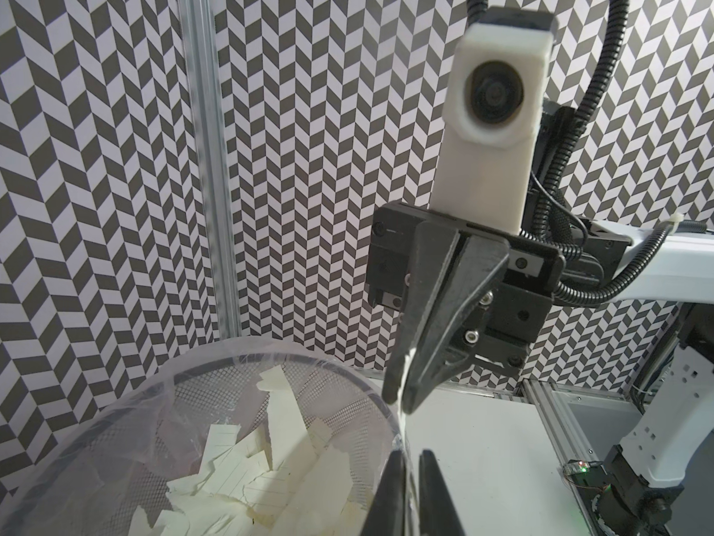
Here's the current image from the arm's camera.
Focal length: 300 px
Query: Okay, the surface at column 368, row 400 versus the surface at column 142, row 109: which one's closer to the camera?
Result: The surface at column 368, row 400
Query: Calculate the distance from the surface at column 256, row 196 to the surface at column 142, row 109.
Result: 19.6 centimeters
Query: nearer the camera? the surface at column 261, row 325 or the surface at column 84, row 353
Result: The surface at column 84, row 353
